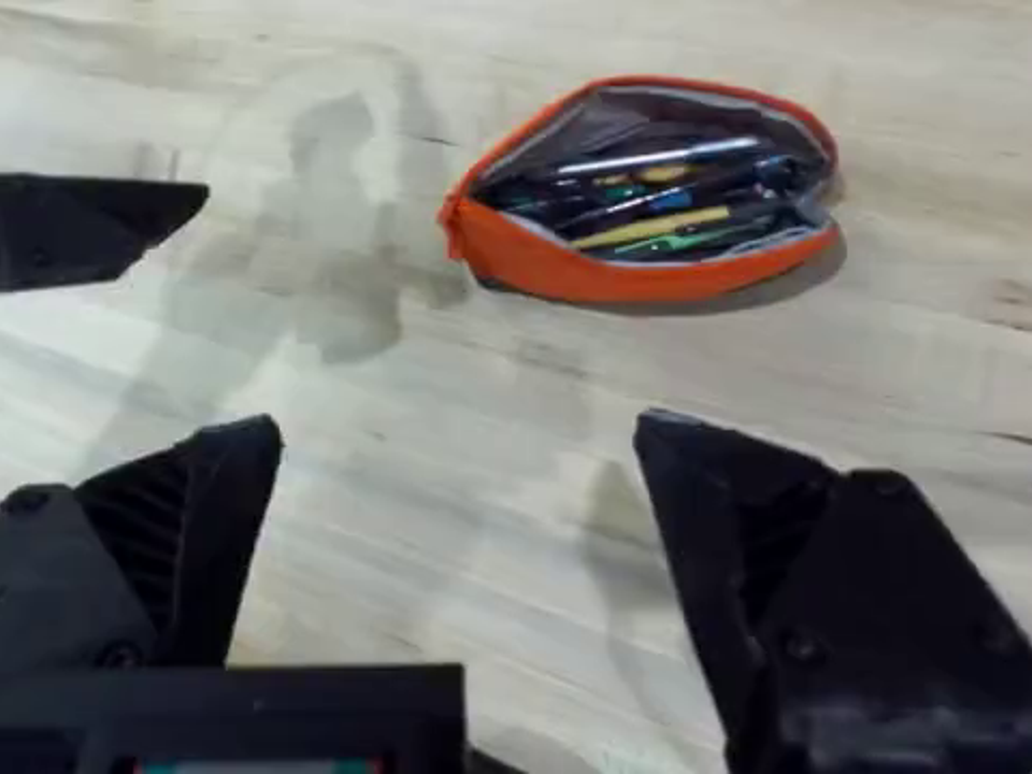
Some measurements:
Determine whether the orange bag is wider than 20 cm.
No
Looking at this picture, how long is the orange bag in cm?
20.6 cm
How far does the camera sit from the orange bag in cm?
45.4 cm
